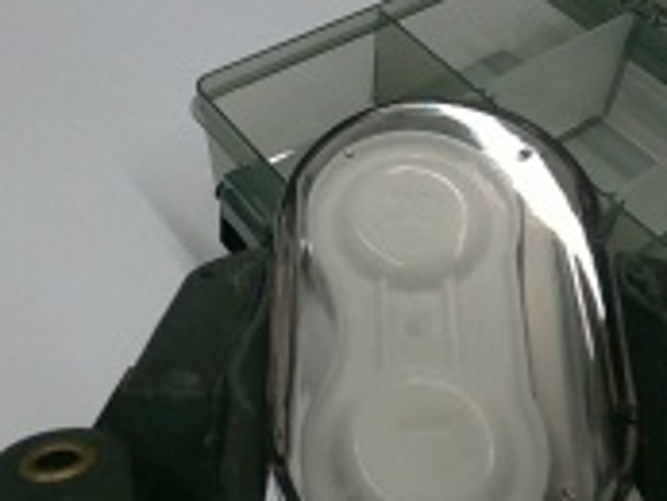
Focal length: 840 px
Is pixel column 514, row 167 at less than 10 centimetres from the camera? (yes/no)
yes
What's the extra depth of pixel column 167, row 287 beyond pixel column 453, row 356? (Unit: centimetres)
about 15.9 centimetres
I'd like the distance from the camera to pixel column 406, row 275. (Unit: centimetres)
about 8.2 centimetres
Compute the depth of pixel column 44, row 298 in camera coordinates. (Unit: centimetres)
about 23.4 centimetres
How far from the camera would you say pixel column 395, row 263 is? (Unit: centimetres)
about 8.2 centimetres
